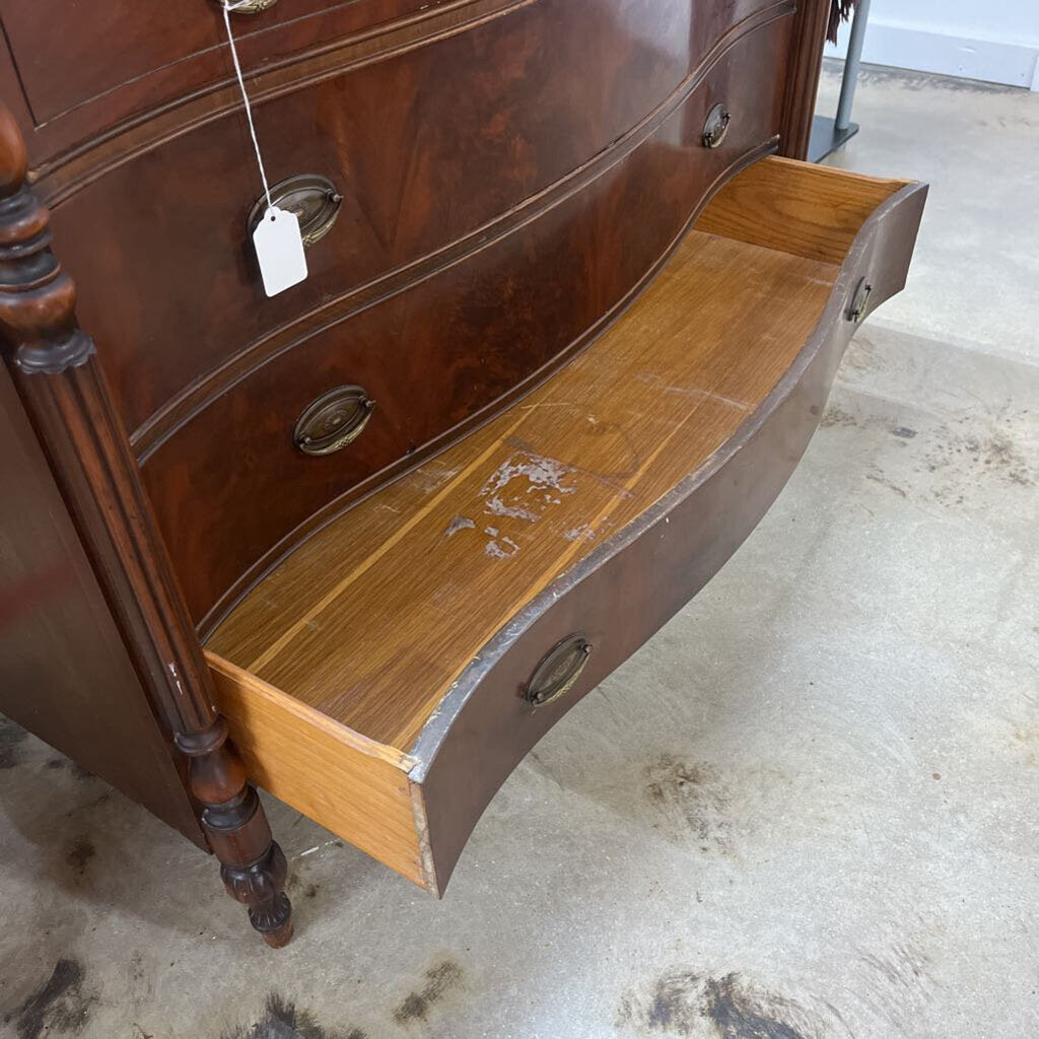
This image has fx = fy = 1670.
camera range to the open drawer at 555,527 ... 155 centimetres
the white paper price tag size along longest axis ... 7 centimetres
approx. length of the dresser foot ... 20 centimetres
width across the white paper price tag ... 4 centimetres
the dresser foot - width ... 5 centimetres
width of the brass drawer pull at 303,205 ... 7 centimetres
